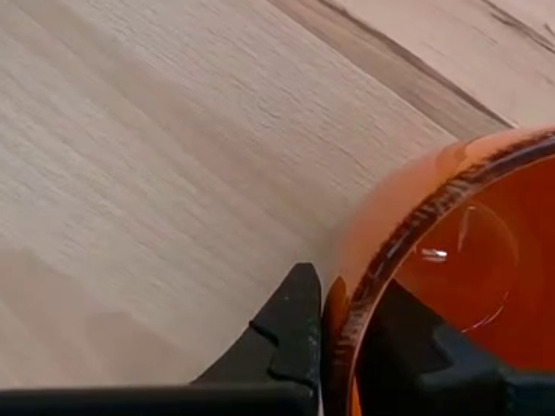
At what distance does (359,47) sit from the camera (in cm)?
21.6

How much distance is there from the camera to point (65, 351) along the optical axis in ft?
0.656

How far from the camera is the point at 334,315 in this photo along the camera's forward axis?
8.3 centimetres

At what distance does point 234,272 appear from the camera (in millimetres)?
193

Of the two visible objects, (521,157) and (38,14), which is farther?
(38,14)

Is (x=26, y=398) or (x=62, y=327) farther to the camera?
(x=62, y=327)

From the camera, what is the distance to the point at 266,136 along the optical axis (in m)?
0.182

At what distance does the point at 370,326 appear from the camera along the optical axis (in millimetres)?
77

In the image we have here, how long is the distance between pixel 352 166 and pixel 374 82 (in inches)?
1.25

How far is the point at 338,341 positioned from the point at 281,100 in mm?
118

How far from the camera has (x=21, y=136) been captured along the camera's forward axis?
18.3 centimetres

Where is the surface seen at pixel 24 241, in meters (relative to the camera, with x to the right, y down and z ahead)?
(-0.097, 0.013, 0.191)

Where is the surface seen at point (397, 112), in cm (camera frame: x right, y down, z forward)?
(4.4, -3.5, 17.9)

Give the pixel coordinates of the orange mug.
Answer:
[551, 291]

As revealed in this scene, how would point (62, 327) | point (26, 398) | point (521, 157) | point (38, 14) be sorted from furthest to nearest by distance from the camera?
1. point (62, 327)
2. point (38, 14)
3. point (521, 157)
4. point (26, 398)

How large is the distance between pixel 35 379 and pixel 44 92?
0.114m

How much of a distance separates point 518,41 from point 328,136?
106mm

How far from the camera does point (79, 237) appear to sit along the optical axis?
0.626 feet
